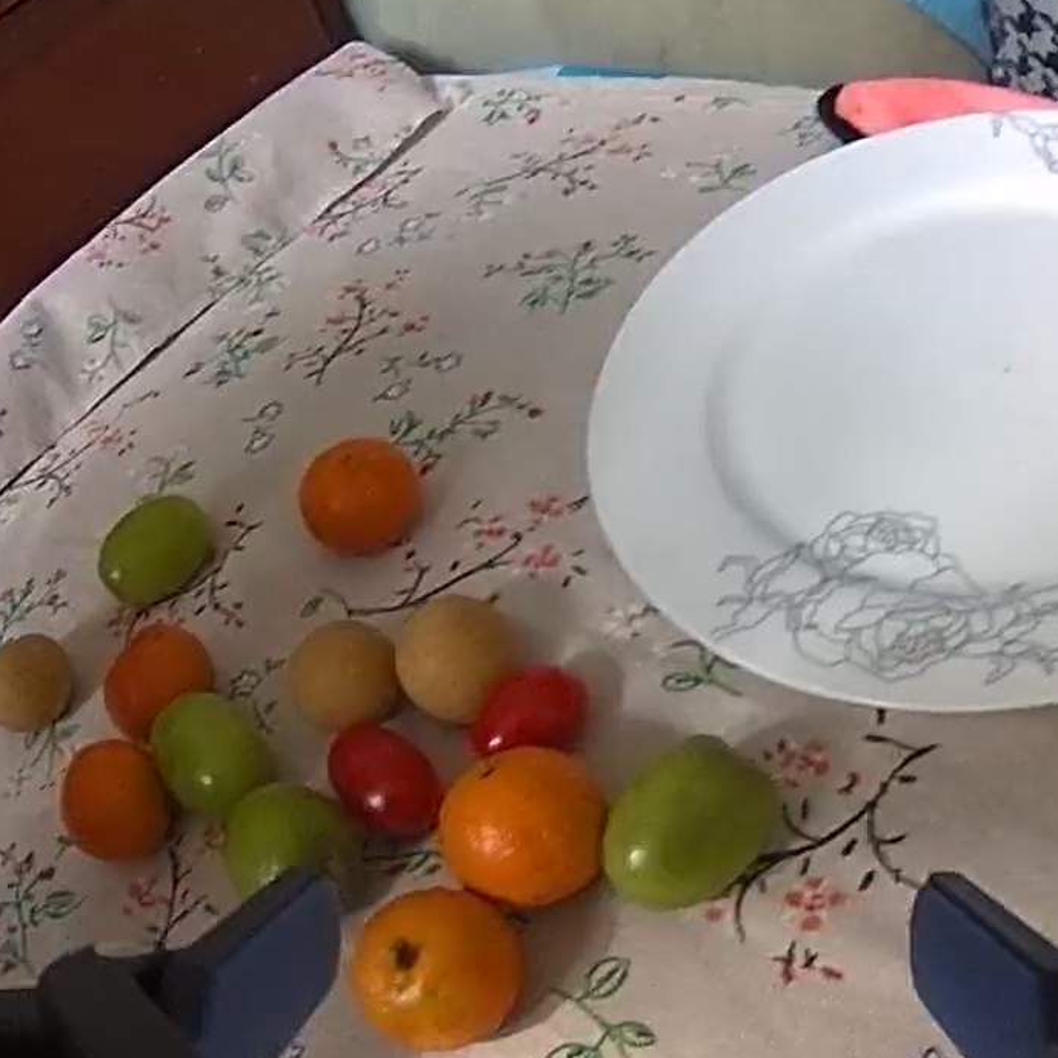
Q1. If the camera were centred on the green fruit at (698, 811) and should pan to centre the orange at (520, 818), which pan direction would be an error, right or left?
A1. Right.

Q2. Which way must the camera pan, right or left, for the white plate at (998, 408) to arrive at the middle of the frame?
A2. Right.

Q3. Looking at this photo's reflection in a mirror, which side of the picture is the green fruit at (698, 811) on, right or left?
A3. Left.

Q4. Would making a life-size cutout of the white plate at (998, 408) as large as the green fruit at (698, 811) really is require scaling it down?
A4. Yes.

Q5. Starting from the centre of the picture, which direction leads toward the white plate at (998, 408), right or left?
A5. Right.

